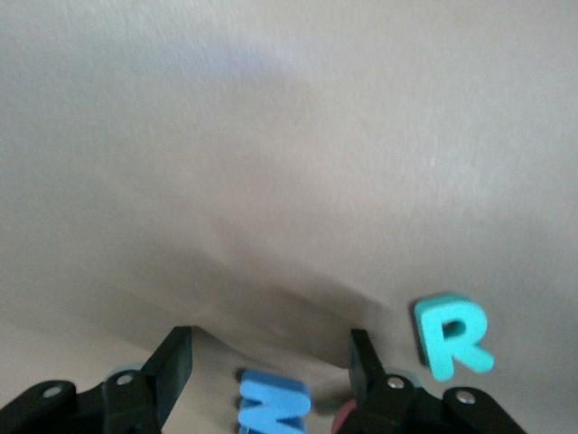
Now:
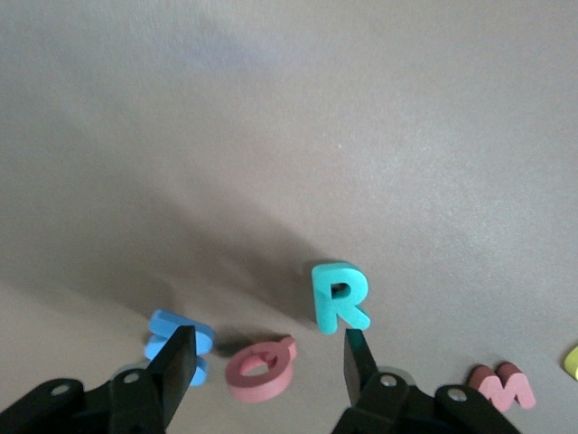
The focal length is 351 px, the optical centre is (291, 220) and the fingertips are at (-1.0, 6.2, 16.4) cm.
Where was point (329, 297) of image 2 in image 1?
[440, 337]
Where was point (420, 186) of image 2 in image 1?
[538, 194]
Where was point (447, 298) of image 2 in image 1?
out of view
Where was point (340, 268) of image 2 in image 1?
[451, 304]
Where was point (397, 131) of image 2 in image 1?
[501, 133]
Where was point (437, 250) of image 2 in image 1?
[574, 270]
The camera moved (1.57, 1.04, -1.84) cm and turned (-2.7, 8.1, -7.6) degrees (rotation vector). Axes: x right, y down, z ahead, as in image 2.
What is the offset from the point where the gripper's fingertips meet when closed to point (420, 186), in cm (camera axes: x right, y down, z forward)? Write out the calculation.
Match in image 1: (538, 194)
Lens distortion: small
Corrected for the turn = (538, 194) rotated by (2.7, -8.1, 7.6) degrees = (473, 207)
Parallax in x = 473 − 420 = 53 px
Pixels from centre = 473 − 291 = 182 px
Depth = (focal length × move right − pixels from centre × move ahead) ÷ parallax = (351 × 1.57 − 182 × (-1.84)) ÷ 53 = (551.07 − (-334.88)) ÷ 53 = 885.95 ÷ 53 = 16.7 cm
Right of the camera = (x − centre x) × depth ÷ focal length = (420 − 291) × 16.7 ÷ 351 = 6.1 cm
Down from the camera = (y − centre y) × depth ÷ focal length = (186 − 220) × 16.7 ÷ 351 = -1.6 cm
Offset = (right, down, depth) − fingertips = (6.1, -1.6, 16.7) − (-1.0, 6.2, 16.4) = (7.1, -7.8, 0.3) cm
Would closing now pinch that exact spot? no
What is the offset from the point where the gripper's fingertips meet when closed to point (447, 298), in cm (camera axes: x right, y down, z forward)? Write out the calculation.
Match in image 1: out of view, so can't triangulate
Depth ≈ 17.6 cm
Right of the camera = (x − centre x) × depth ÷ focal length = (447 − 291) × 17.6 ÷ 351 = 7.8 cm
Down from the camera = (y − centre y) × depth ÷ focal length = (298 − 220) × 17.6 ÷ 351 = 3.9 cm
Offset = (right, down, depth) − fingertips = (7.8, 3.9, 17.6) − (-1.0, 6.2, 16.4) = (8.8, -2.3, 1.2) cm
Would closing now pinch that exact spot? no
